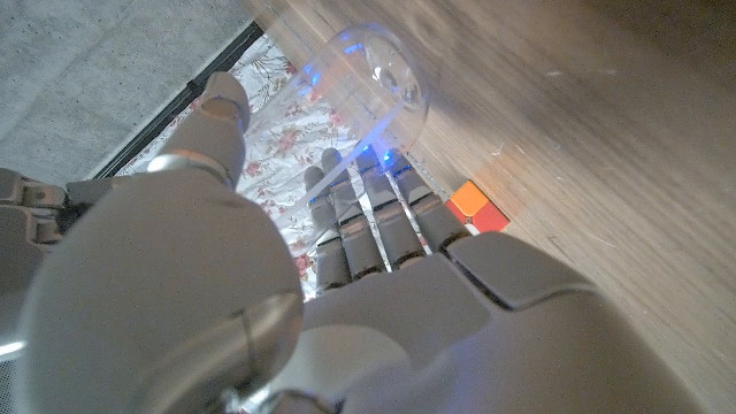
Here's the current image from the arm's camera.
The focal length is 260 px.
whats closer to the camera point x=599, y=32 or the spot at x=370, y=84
Point x=599, y=32
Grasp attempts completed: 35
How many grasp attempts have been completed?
A total of 35 grasp attempts have been completed.
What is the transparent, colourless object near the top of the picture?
It appears to be a clear container, such as a cup or a bottle.
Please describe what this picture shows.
A grey robotic hand is positioned at a clear container above a wooden surface and a white cloth with a floral pattern, with a partly hidden orange and red object nearby.
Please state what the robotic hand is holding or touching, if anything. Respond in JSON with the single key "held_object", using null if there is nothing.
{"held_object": "clear container"}
